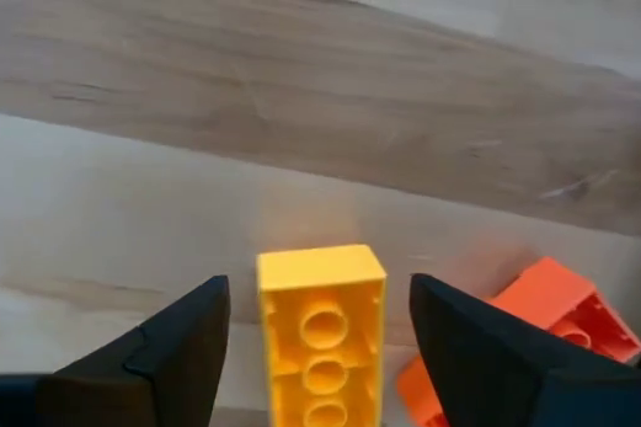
Operator: how do i move the hand so it points straight at the yellow block @ (322, 332), left/right and up/down
Tell me briefly.
Robot: Approximately 0.1 centimeters left and 0.7 centimeters down.
